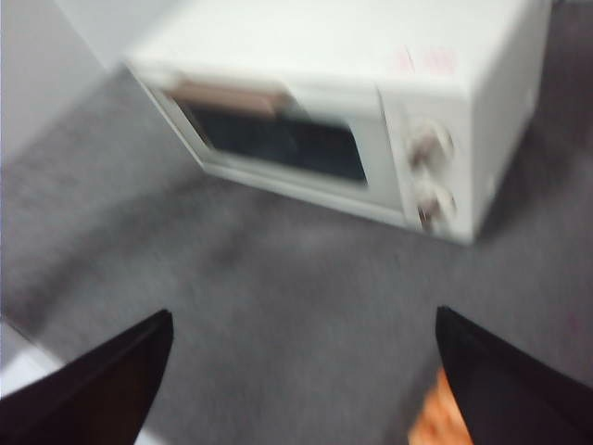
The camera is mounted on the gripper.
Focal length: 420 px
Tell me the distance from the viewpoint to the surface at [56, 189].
~686 mm
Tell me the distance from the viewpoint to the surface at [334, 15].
~353 mm
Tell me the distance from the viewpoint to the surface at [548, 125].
~468 mm
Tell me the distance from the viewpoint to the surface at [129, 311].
~490 mm
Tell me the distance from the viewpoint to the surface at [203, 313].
~457 mm
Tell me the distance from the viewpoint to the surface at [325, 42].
~333 mm
